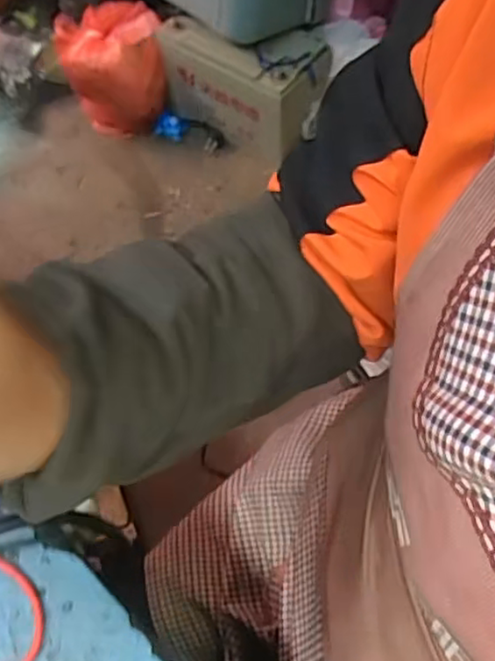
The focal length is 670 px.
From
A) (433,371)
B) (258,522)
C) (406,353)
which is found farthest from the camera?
(258,522)

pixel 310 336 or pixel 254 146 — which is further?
pixel 254 146

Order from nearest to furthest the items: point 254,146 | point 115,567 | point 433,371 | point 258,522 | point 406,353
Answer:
point 433,371 → point 406,353 → point 258,522 → point 115,567 → point 254,146

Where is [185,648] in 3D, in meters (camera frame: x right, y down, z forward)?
(-0.055, 0.278, 0.575)

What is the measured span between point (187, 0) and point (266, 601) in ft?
5.563

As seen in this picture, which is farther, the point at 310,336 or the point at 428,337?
the point at 310,336

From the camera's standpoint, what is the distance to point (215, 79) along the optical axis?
4.908 feet

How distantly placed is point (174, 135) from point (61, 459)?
4.899ft

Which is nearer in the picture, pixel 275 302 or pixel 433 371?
pixel 433 371

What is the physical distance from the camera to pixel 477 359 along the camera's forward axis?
229 millimetres

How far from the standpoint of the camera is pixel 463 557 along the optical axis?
0.232m

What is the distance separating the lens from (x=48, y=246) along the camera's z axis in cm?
156.3

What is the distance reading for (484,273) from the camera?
0.233m

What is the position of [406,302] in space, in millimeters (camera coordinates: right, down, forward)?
(69, -12, 290)

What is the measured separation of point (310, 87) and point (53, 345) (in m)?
1.340

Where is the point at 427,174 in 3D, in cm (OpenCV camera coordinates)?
(6.7, -5.8, 25.4)

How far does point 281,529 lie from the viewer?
555 millimetres

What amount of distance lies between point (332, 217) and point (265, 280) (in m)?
0.045

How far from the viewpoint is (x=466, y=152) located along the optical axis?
0.233 m

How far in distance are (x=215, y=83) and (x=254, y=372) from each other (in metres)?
1.302

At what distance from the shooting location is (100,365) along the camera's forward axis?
0.826 ft

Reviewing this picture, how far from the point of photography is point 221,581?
570 mm

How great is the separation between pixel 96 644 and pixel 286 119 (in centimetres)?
136.4
